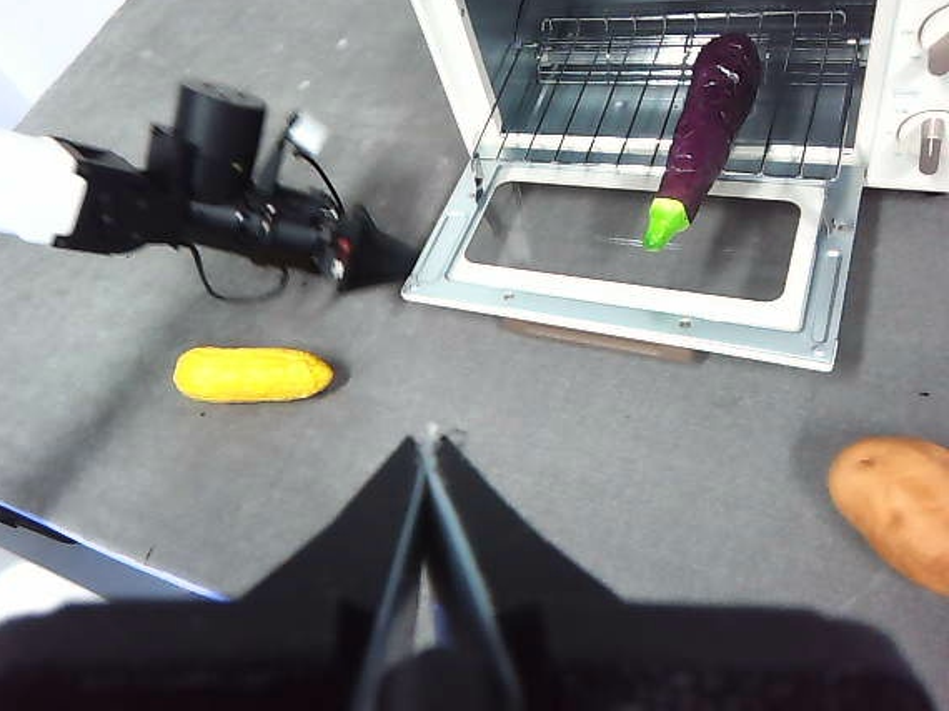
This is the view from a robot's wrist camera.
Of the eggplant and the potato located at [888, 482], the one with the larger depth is the eggplant.
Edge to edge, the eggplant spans 3.5cm.
